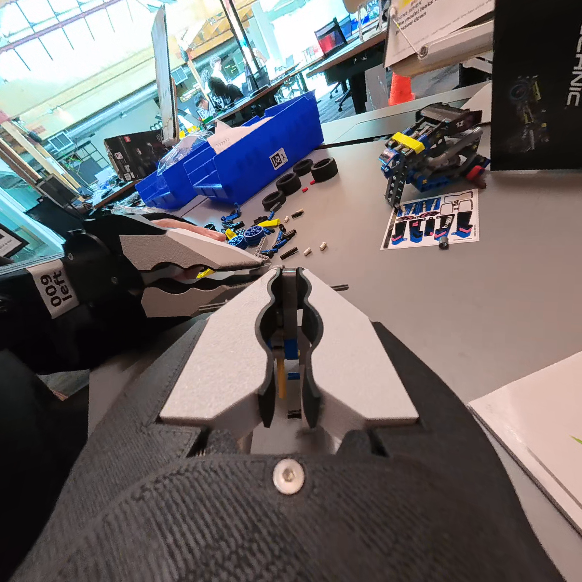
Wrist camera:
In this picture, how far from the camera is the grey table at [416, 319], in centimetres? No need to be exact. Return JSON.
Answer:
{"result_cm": 19}
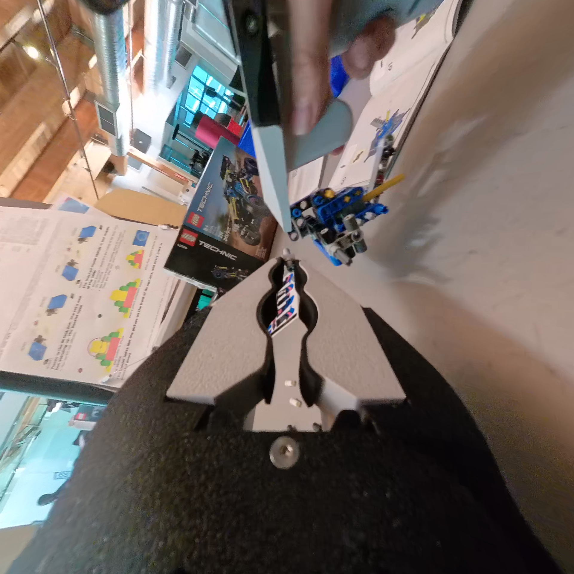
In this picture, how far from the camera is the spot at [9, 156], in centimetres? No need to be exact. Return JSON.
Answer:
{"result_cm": 323}
